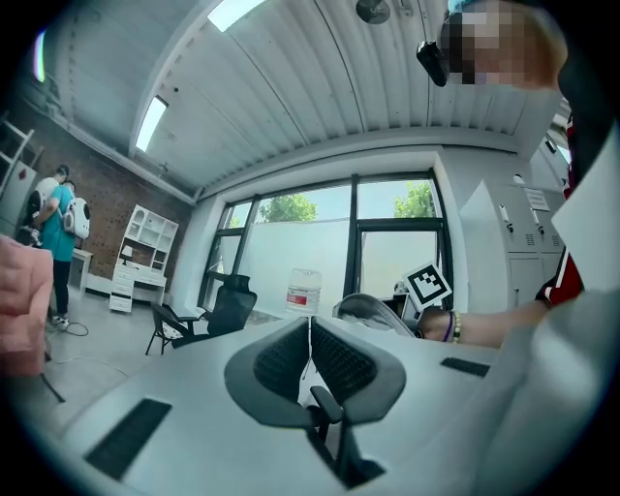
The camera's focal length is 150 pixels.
Give me the direct distance from the spot at (232, 187) to the spot at (236, 268).
Options: 5.82m | 2.55m | 3.85m | 1.69m

1.69m

What is the distance between the spot at (229, 181) and the spot at (234, 262), measured point to point?
Options: 0.63m | 0.39m | 1.02m | 1.64m

1.64m

Estimate, in the real 3D scene, the distance from the spot at (376, 268) to the spot at (297, 158).
Options: 1.76m | 3.16m

1.76m

distance from camera to the spot at (232, 187)?
Options: 7.61m | 1.59m | 4.51m | 2.68m

2.68m

Work out whether the spot at (201, 312) or the spot at (376, 268) is the more distant one.
Options: the spot at (376, 268) | the spot at (201, 312)

the spot at (201, 312)

Along the viewing direction, how far away is the spot at (236, 268)?
Options: 1.08m | 2.24m

2.24m

